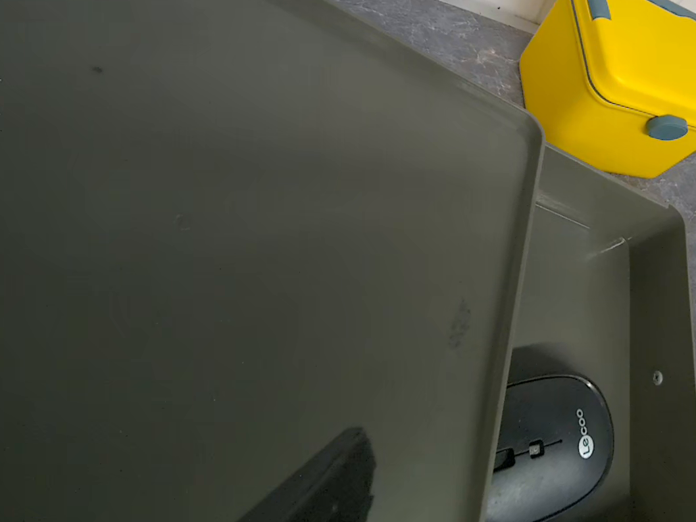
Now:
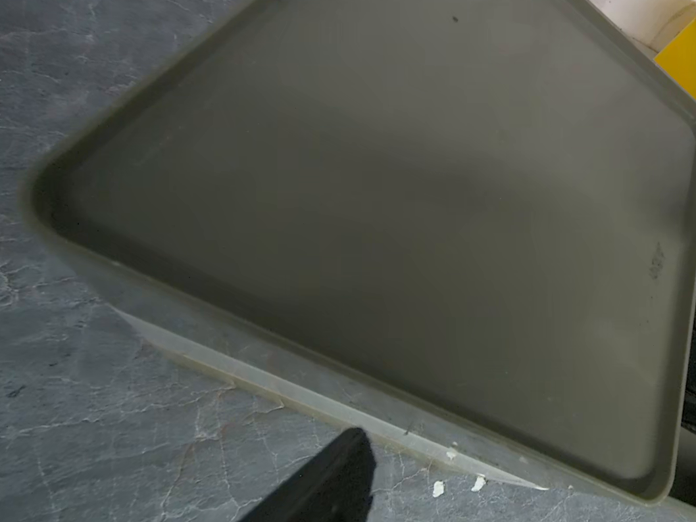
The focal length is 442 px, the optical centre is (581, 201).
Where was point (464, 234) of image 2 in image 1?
[104, 390]
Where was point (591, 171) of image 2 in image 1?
[350, 233]
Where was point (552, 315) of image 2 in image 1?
[276, 457]
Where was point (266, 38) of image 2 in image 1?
out of view
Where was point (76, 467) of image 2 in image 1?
out of view
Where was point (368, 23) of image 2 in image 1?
out of view
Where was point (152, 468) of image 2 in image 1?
out of view
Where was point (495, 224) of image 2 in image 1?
[170, 356]
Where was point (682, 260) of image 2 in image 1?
[495, 313]
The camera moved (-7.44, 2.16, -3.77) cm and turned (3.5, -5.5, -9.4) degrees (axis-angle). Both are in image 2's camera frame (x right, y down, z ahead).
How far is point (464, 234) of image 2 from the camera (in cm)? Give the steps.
Same point in image 1: (104, 390)
Lens distortion: small, but non-square pixels can throw off triangulation
Depth by eye ≈ 15.8 cm
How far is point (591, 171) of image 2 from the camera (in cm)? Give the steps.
Same point in image 1: (350, 233)
Lens distortion: small
Corrected for the turn = (350, 233) rotated by (-3.5, 5.5, 9.4) degrees = (397, 225)
Shift in x = 397 - 591 = -194 px
Pixels from centre = 397 - 581 = -184 px
Depth = (focal length · move right - pixels from centre · move ahead) / shift = (442 · (-7.44) - (-184) · (-3.77)) / (-194) = (-3288.48 - 693.68) / (-194) = -3982.16 / (-194) = 20.5 cm
